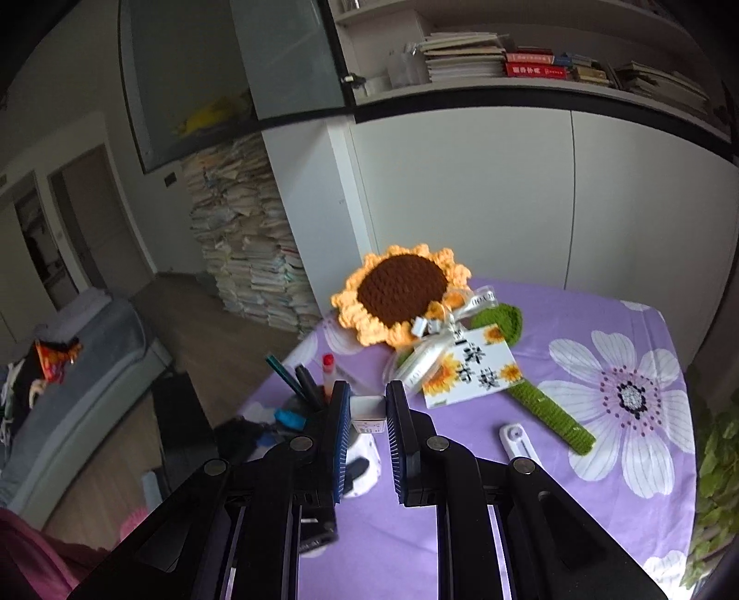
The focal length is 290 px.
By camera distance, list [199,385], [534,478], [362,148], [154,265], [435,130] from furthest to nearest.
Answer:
[154,265]
[199,385]
[362,148]
[435,130]
[534,478]

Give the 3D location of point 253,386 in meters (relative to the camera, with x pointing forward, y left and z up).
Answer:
(1.095, 0.470, -0.294)

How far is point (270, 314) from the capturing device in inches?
53.74

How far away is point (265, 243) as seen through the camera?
107.4 cm

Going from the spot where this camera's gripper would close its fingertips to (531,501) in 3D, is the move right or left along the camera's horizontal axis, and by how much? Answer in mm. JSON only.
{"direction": "right", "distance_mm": 38}

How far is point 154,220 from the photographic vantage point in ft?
7.353

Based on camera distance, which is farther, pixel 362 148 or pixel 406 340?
pixel 362 148

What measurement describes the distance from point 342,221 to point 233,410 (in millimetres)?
834

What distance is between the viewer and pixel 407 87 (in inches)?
19.15

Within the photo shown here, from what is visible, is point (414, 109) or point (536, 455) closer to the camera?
point (536, 455)

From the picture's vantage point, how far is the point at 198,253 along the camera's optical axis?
2.080 metres

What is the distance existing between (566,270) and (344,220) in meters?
0.576

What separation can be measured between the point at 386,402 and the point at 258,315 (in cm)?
146.3

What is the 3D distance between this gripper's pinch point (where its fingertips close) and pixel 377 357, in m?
0.253

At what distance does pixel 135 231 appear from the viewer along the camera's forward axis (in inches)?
102.04

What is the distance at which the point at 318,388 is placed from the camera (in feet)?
0.685

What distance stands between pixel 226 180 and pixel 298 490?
3.987 feet

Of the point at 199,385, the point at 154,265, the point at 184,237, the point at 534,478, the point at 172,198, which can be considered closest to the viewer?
the point at 534,478

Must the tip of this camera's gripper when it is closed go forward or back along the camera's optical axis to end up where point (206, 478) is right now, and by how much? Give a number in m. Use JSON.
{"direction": "back", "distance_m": 0.071}

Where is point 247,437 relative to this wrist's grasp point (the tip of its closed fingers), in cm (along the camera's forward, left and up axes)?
(8.4, 10.3, -6.8)

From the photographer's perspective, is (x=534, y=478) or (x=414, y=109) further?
(x=414, y=109)

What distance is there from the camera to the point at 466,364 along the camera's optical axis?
298 mm

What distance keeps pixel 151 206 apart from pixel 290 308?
7.523ft

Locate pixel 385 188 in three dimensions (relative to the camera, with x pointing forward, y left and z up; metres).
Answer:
(0.665, -0.046, 0.321)

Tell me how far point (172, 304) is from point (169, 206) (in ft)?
2.861

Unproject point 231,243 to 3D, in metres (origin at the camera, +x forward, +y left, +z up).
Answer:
(1.221, 0.646, 0.348)

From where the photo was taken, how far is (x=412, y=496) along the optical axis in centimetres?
6.5
